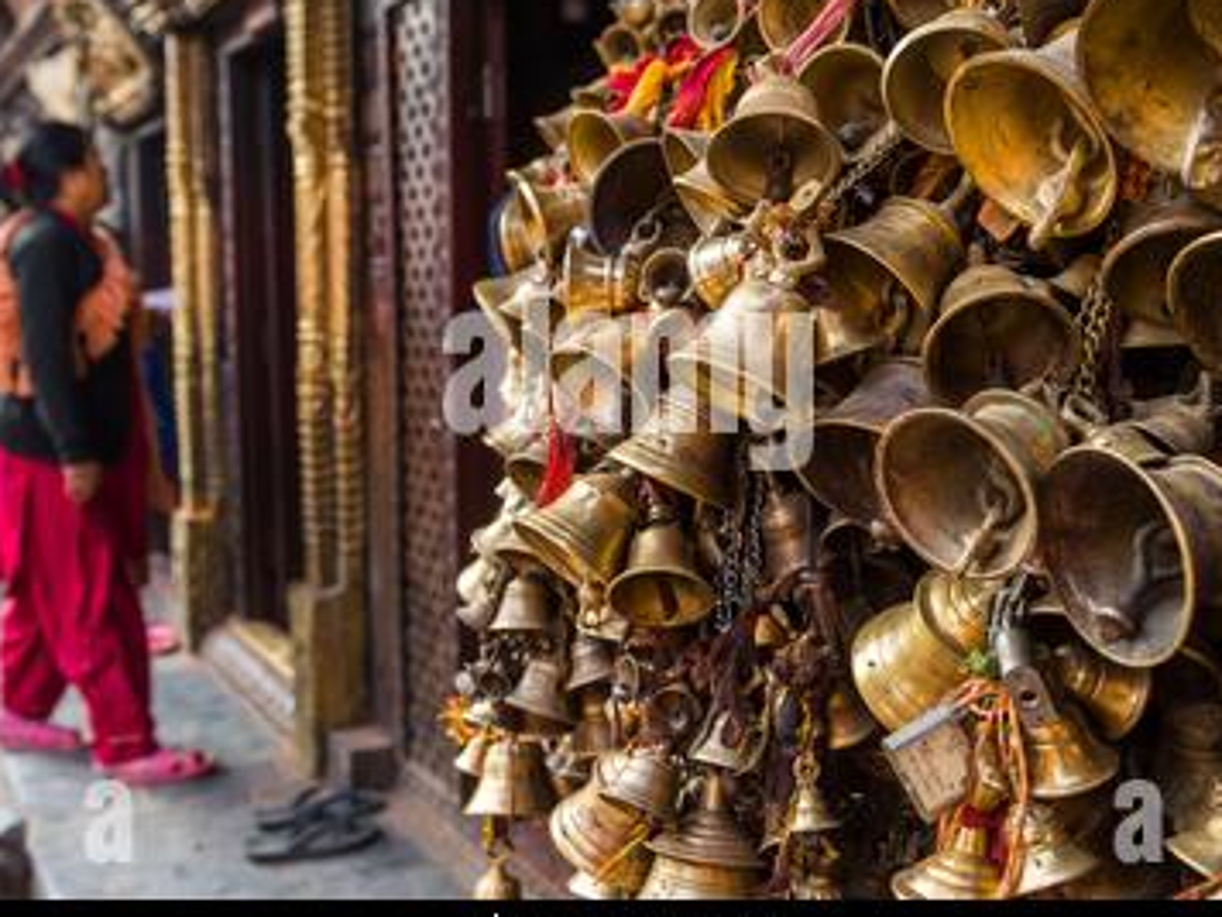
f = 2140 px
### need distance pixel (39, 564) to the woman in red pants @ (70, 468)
Estimated: 0.30 m.

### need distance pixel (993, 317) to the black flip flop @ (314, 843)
Estimated: 2.26 m.

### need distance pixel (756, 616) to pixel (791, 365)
Estimated: 0.34 m.

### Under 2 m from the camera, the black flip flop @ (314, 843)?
No

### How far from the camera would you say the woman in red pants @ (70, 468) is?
Depth: 4.53 m.

